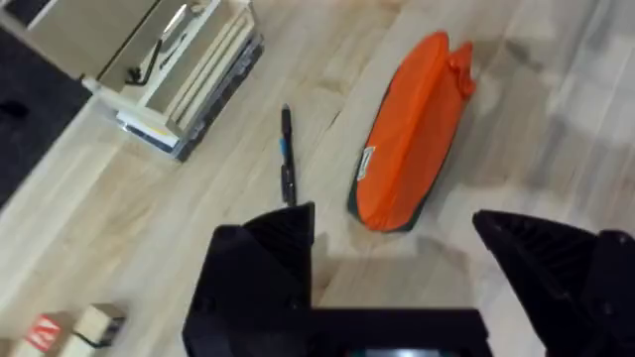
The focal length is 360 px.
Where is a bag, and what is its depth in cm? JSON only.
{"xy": [412, 134], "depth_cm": 32.7}
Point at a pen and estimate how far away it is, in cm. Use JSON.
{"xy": [288, 154], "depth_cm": 42.7}
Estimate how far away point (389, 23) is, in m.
0.460
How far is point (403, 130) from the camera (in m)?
0.327
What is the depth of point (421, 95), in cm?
33.0
